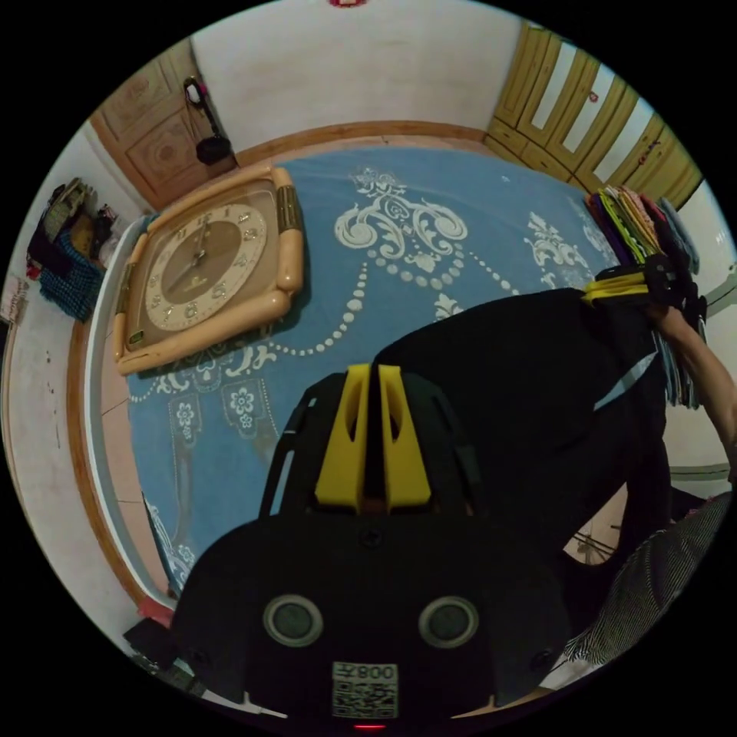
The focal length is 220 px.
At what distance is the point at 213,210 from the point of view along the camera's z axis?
0.973 ft

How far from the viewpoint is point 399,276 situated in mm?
319

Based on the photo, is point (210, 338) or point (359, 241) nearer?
point (210, 338)

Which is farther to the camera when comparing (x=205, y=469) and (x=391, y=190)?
(x=391, y=190)

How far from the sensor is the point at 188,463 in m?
0.25

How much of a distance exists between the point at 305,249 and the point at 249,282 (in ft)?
0.37

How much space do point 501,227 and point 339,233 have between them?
0.35m

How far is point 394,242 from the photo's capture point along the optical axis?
33.0 cm

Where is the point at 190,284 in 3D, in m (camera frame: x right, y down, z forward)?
(-0.306, -0.154, 0.272)

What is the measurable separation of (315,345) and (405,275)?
7.03 inches

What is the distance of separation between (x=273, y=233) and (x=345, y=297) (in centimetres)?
17.0

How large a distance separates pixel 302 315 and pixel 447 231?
307 millimetres

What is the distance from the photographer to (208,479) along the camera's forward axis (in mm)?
252

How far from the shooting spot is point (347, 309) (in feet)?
1.00

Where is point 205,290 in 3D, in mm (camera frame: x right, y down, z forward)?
(-264, -135, 271)

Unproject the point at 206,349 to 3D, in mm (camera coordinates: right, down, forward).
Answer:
(-263, -40, 286)

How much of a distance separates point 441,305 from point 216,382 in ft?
1.20

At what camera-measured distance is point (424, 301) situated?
314 mm

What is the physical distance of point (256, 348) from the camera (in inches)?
11.43

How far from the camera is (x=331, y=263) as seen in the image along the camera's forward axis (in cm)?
31.9
